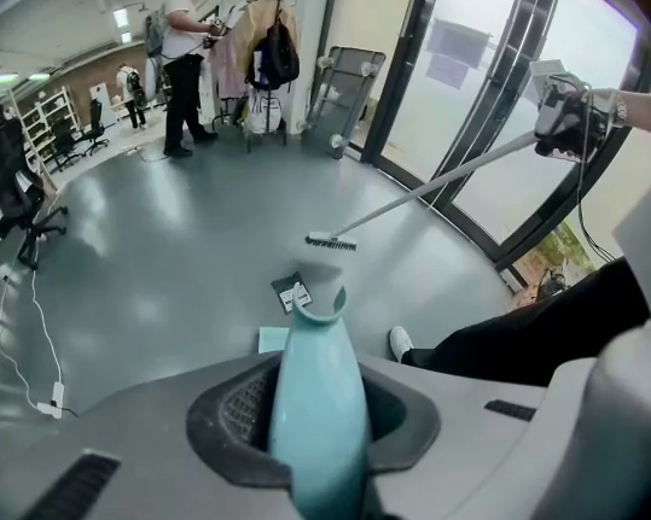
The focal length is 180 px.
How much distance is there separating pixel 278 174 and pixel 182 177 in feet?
2.714

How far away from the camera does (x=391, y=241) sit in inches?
48.38

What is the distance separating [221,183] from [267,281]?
0.951 meters

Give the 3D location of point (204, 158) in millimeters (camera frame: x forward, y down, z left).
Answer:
(1432, -1002, 1155)

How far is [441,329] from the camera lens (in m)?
0.921

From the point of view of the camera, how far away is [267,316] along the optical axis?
767 millimetres

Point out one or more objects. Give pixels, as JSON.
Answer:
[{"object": "card", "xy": [292, 296]}, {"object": "person", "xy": [184, 59]}]

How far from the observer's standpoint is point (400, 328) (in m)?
0.829

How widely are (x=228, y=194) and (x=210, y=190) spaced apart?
17.0 centimetres

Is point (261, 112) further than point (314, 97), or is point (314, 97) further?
point (314, 97)

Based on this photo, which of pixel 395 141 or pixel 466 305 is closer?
pixel 466 305

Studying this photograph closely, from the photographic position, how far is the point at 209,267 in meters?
0.831

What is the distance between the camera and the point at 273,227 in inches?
42.37

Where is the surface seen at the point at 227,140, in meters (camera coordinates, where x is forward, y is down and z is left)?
(1.728, -1.400, 1.106)

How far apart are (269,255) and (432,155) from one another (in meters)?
1.658

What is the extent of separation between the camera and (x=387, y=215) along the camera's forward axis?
4.585 feet

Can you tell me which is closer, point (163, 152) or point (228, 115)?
point (163, 152)

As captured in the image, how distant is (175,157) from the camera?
1384 mm
